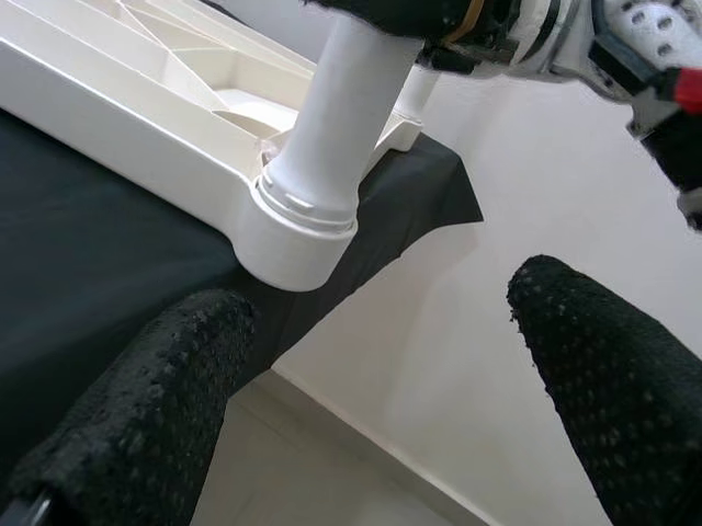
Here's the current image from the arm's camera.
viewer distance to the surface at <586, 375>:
7.4 cm
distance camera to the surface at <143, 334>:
7.4 cm
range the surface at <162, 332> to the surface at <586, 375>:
7.0 cm
